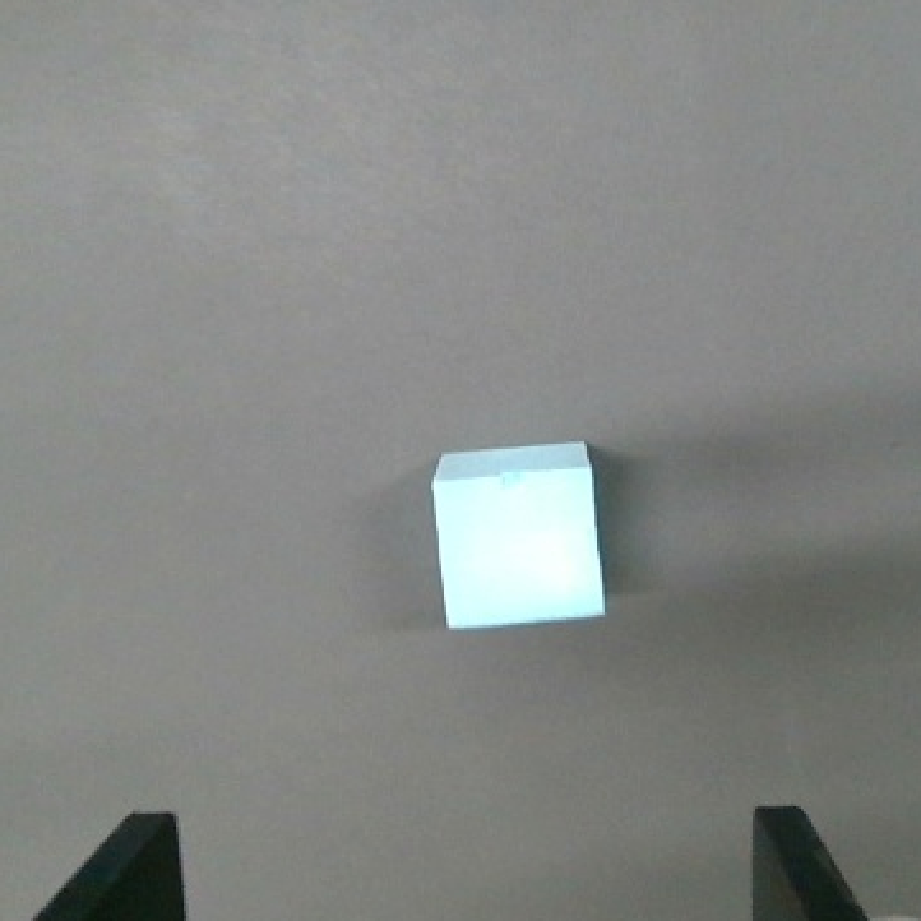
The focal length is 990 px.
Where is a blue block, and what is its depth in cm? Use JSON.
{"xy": [516, 526], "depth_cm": 36.5}
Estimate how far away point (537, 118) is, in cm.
39.8
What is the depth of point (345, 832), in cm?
47.6
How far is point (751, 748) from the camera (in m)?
0.461
